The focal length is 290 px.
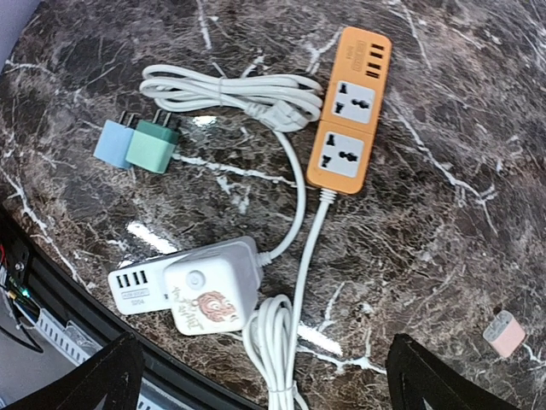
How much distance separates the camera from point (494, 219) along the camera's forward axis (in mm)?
257

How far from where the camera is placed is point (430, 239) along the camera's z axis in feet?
0.872

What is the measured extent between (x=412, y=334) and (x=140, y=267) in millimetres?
294

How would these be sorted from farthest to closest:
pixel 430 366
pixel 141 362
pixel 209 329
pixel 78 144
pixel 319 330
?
pixel 78 144, pixel 319 330, pixel 209 329, pixel 141 362, pixel 430 366

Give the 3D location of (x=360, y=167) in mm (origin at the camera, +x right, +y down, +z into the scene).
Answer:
(82, -32, 241)

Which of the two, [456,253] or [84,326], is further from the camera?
[84,326]

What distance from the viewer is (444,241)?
0.264 m

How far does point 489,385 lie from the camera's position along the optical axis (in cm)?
26.0

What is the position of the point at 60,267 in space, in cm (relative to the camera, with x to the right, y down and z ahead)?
(-26.7, 8.1, 31.1)

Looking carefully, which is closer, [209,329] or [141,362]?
[141,362]

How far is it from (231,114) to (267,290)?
0.180m

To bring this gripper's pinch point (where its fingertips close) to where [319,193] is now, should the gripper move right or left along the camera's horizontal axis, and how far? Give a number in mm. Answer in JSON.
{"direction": "right", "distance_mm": 51}

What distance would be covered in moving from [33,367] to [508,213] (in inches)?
28.11

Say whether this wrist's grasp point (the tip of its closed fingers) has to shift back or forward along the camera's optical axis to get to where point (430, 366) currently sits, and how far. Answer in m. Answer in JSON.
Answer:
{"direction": "back", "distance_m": 0.027}

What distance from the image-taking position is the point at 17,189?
1.040 ft

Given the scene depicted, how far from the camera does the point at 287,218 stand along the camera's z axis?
280 millimetres

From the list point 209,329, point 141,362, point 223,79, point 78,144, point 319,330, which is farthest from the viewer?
point 78,144

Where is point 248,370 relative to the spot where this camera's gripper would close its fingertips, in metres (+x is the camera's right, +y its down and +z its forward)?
(-0.019, 0.130, 0.196)

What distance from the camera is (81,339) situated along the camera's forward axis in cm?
30.5

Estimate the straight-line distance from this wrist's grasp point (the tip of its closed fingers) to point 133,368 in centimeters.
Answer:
4.8

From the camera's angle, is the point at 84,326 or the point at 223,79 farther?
the point at 84,326

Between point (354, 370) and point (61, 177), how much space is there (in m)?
0.416

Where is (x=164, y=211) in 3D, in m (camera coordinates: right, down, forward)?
(-0.105, 0.006, 0.293)

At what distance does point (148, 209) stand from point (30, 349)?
34.1 centimetres

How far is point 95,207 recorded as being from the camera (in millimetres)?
302

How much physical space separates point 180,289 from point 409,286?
222mm

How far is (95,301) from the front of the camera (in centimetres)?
30.7
